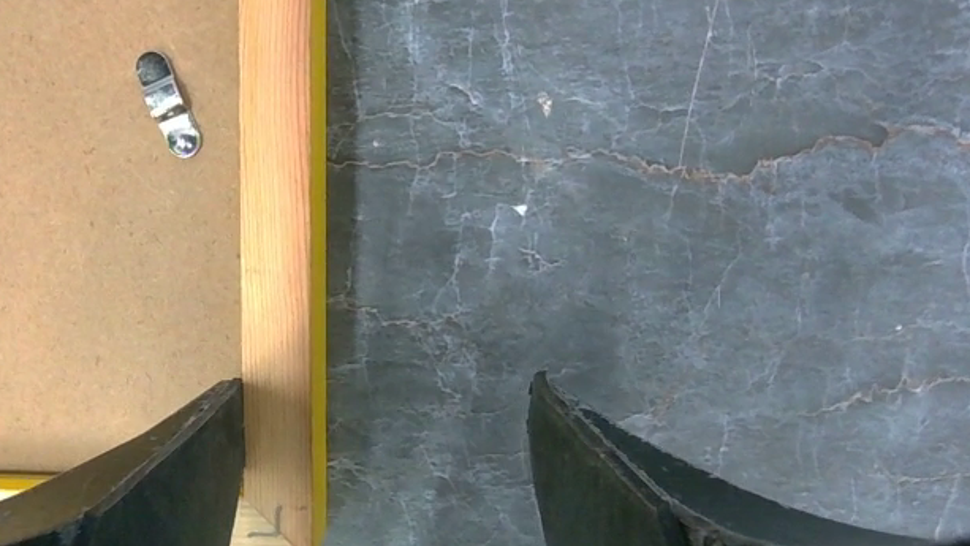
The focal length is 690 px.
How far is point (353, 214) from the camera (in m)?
0.16
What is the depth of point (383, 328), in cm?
16.1
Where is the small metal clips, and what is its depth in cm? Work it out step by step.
Position in the image: (166, 102)
Endpoints: (145, 54), (190, 158)
Span in pixels = sqrt((190 - 145)**2 + (158 - 54)**2) = 113 px
Real span ~ 2.4 cm
Distance = focal length * real span / span in pixels = 690 * 2.4 / 113 = 14.7 cm
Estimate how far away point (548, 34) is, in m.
0.15
